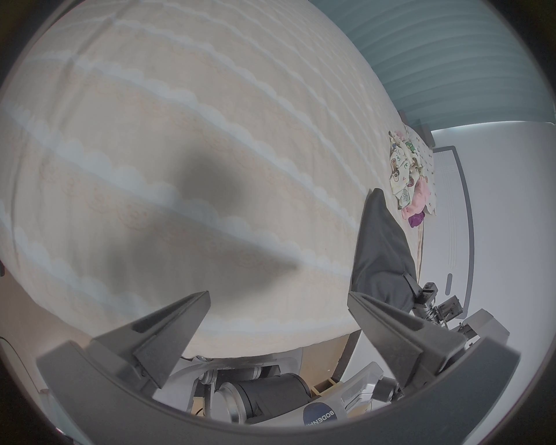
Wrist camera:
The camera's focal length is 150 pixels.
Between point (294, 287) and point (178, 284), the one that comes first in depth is point (178, 284).
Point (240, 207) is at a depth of 115 millimeters.
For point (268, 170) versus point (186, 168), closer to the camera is point (186, 168).
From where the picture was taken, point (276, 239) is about 133 millimeters away.
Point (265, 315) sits 123 millimeters from the camera.
